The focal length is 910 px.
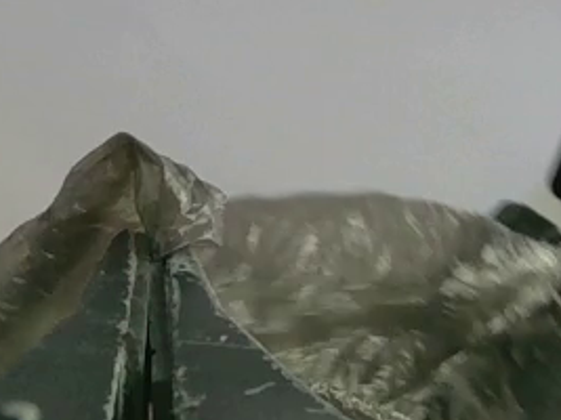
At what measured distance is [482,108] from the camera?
0.79 metres

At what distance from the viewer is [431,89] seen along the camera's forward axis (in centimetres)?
78.2

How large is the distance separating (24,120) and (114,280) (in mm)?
689

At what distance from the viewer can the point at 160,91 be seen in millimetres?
768

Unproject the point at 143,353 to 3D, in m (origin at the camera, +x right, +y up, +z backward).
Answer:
(-0.015, -0.015, -0.098)

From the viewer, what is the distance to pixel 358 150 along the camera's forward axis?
79.6cm

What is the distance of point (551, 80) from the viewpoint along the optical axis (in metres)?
0.79

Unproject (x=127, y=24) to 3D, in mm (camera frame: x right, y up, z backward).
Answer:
(-130, 156, -746)

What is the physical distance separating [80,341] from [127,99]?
2.264 ft

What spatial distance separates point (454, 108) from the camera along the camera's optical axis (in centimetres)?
78.9

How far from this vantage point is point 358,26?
76.0cm

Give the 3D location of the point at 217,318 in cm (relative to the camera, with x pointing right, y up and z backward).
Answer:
(-0.8, -1.2, -10.6)

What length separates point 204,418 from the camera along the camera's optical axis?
0.08 m

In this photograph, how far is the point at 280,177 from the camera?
0.80 meters
